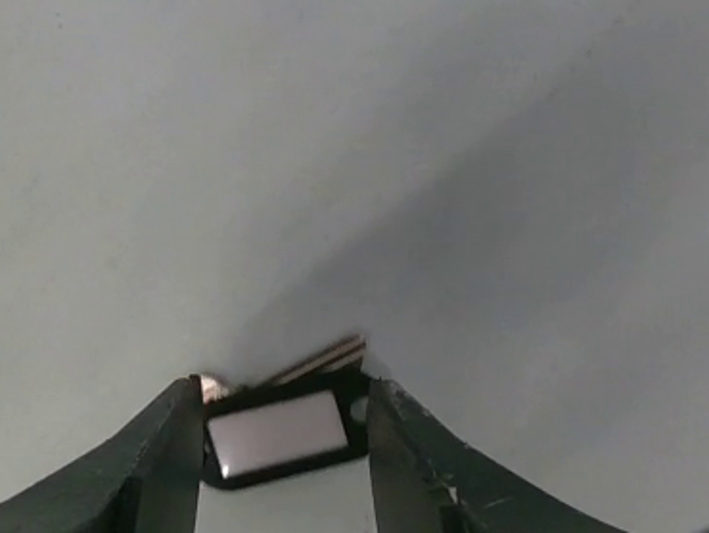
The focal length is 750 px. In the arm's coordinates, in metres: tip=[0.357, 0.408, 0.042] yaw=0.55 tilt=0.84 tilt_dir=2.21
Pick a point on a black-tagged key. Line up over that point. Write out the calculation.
Black-tagged key: at (282, 436)
Going straight down, the gripper lands at: (297, 372)
Gap right in the image ≈ -0.004 m
Gap up in the image ≈ -0.015 m
Image right, in the arm's axes = (cos(yaw), sin(yaw)) = (cos(0.55), sin(0.55)) = (0.853, 0.523)
Image up, in the arm's axes = (-sin(yaw), cos(yaw)) = (-0.523, 0.853)
Move = gap right · image right + gap up · image up = -0.004 · (0.853, 0.523) + (-0.015) · (-0.523, 0.853) = (0.004, -0.015) m
New position = tip + move = (0.357, 0.408) + (0.004, -0.015) = (0.361, 0.393) m
Distance to move = √(0.004² + (-0.015)²) = 0.016 m
Lined up before moving (within 0.02 m)? 0.016 < 0.02, so yes
